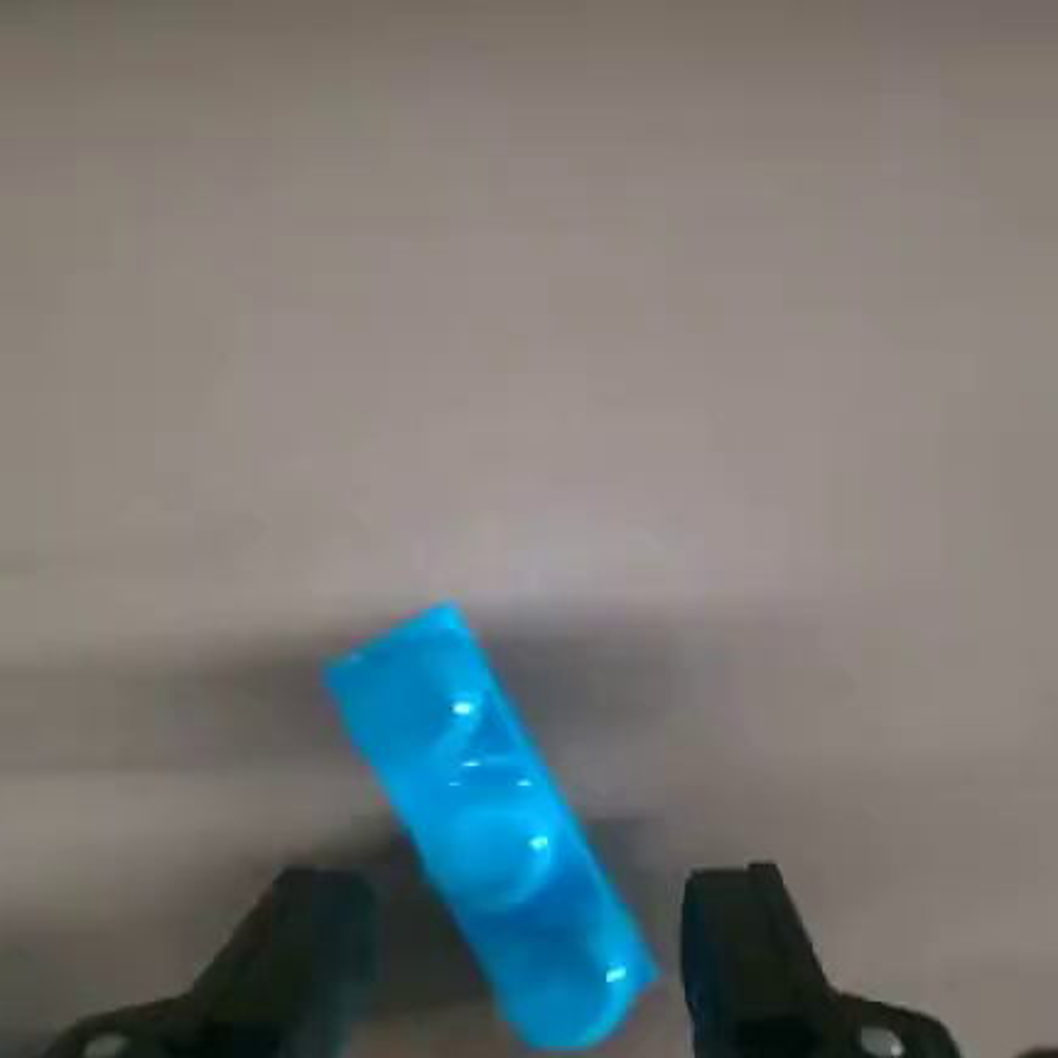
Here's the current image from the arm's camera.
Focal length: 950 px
Query: Would the blue block seen at (489, 828) make it through a 6 centimetres-wide passage? Write 1 for yes and 0 for no.
Result: 1
Query: What is the real-world size of the blue block seen at (489, 828) at its longest? Round it. Don't use digits.
Result: nine centimetres
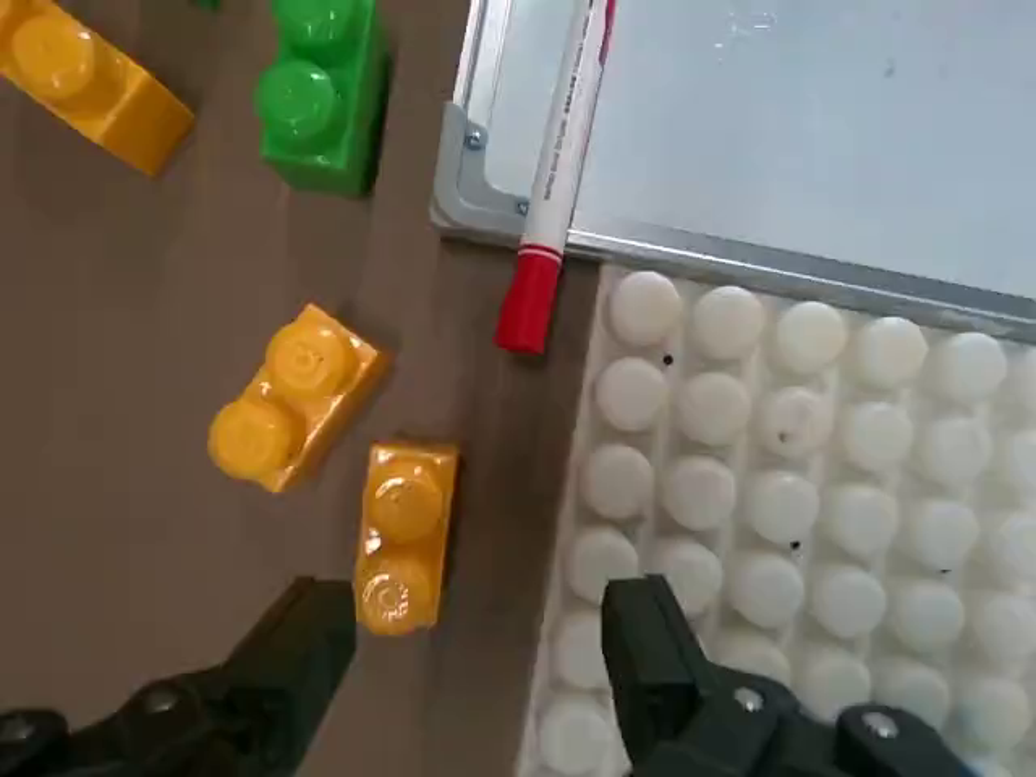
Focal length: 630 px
Query: Would the yellow block seen at (403, 534) make it through a 1.3 centimetres-wide passage? Write 1 for yes and 0 for no.
Result: 0
Query: What is the real-world size of the yellow block seen at (403, 534) at its longest? Round it. Don't use digits.
Result: six centimetres
